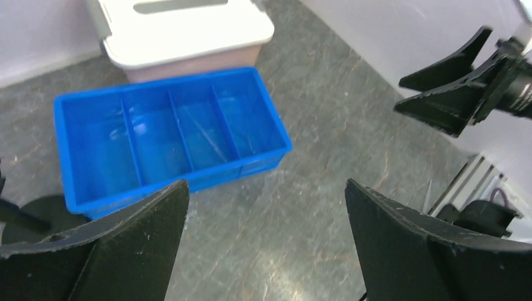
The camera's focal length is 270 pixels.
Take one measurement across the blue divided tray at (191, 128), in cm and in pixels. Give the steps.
Physical size ≈ 34.9 cm
Edges: (60, 159), (283, 126)
Size in the image = √((283 - 60)² + (159 - 126)²) = 225 px
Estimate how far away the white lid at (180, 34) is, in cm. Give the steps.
Physical size ≈ 27.0 cm
Edges: (111, 34), (272, 34)
Size in the image = 272 - 111 = 161 px
Distance = focal length · physical size / size in the image = 270 · 27.0 / 161 = 45.3 cm
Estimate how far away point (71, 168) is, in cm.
38.2
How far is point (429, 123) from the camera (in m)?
0.34
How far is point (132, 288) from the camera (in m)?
0.09
